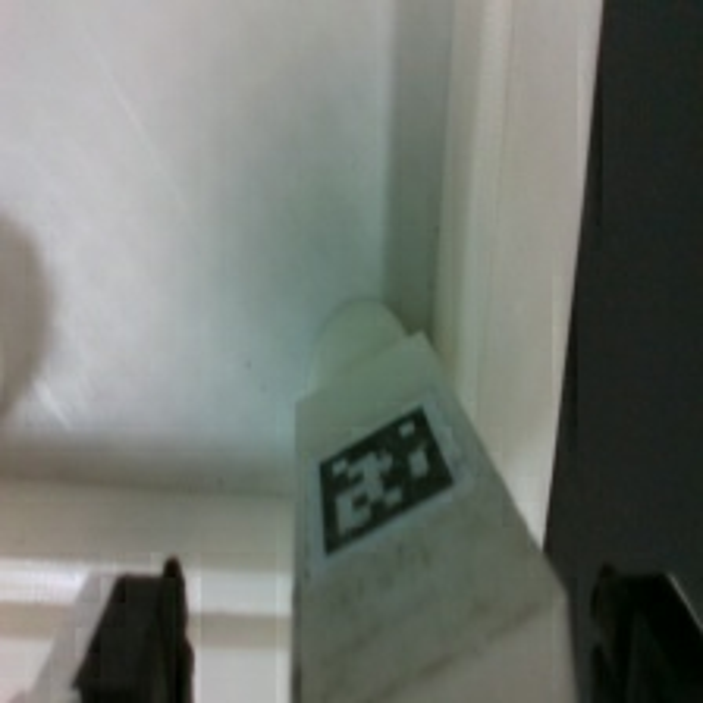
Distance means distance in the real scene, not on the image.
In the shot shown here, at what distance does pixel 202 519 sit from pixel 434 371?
2.79 inches

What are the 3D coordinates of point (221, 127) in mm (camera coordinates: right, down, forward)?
(-36, -33, 132)

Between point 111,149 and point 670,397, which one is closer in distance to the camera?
point 111,149

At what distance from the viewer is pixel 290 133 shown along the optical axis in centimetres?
13.4

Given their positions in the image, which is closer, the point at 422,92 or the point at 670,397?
the point at 422,92

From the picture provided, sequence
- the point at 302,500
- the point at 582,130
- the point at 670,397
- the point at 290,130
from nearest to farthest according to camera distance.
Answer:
the point at 302,500 → the point at 582,130 → the point at 290,130 → the point at 670,397

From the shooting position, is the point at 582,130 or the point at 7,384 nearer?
the point at 582,130

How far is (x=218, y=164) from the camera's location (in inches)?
5.26

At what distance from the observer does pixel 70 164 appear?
0.426ft

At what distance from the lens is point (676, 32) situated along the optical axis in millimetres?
142

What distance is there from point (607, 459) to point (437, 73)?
89 mm

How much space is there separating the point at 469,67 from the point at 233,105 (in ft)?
0.201

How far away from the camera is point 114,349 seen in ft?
0.453

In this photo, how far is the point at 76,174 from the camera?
0.130 metres

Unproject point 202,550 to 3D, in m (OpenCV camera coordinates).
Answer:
(-0.039, 0.029, 0.126)

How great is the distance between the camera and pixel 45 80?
4.98 inches

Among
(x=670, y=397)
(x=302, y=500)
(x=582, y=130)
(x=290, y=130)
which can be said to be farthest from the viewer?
(x=670, y=397)

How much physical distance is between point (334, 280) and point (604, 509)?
99mm

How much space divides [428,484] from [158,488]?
0.096m

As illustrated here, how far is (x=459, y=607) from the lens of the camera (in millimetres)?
62

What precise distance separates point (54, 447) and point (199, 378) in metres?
0.042

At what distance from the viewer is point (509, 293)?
11.9 cm

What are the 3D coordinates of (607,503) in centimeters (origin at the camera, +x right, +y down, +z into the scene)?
(8.2, 2.9, 16.2)
